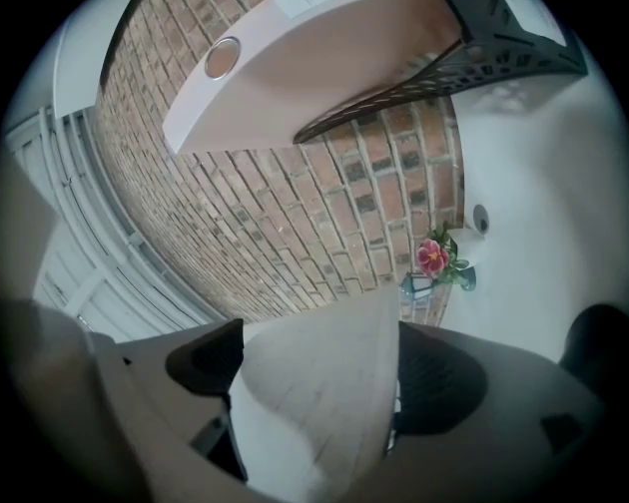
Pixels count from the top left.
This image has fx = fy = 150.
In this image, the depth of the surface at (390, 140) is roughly 22.9 cm.
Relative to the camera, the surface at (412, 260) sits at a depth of 38.8 cm.
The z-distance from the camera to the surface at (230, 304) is 103.5 cm.
